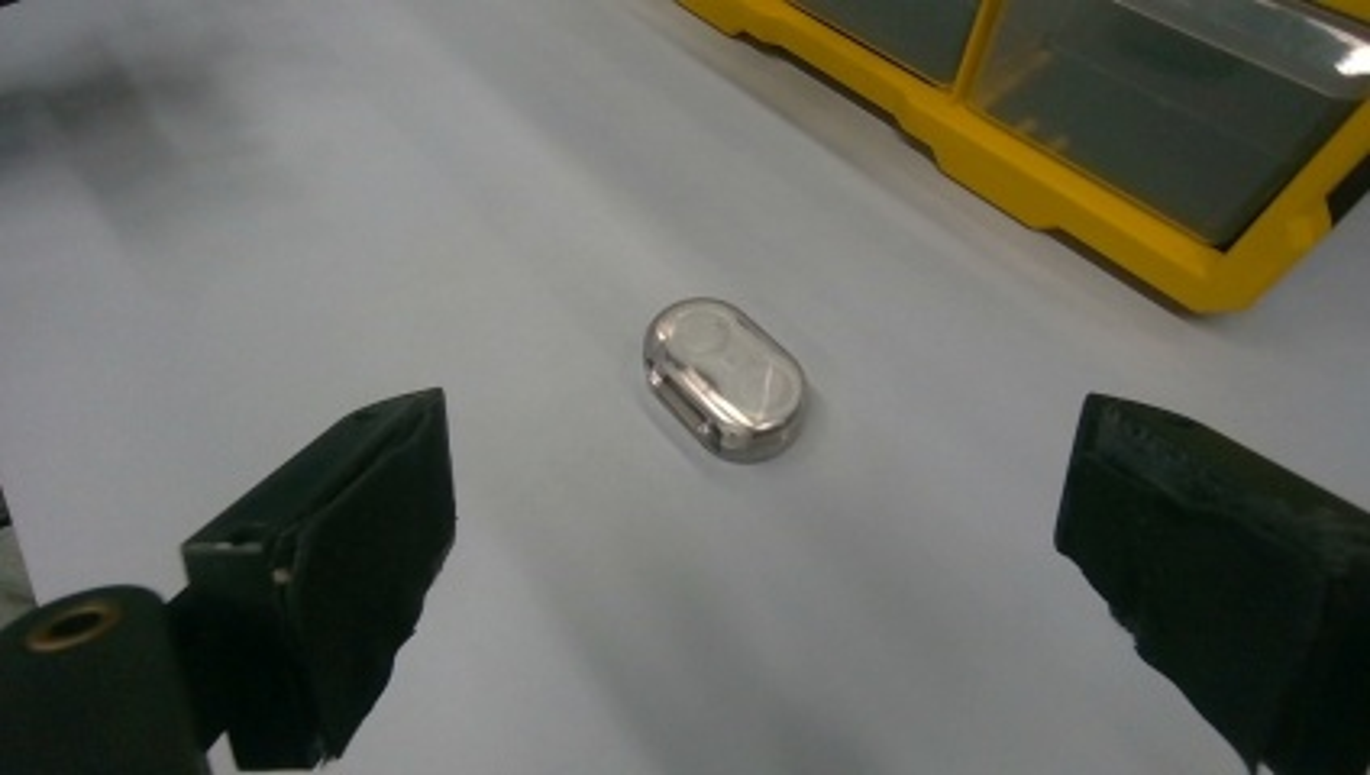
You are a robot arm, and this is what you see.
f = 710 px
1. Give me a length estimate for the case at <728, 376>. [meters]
0.064 m
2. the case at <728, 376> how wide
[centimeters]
4.3 cm
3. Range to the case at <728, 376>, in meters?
0.237 m
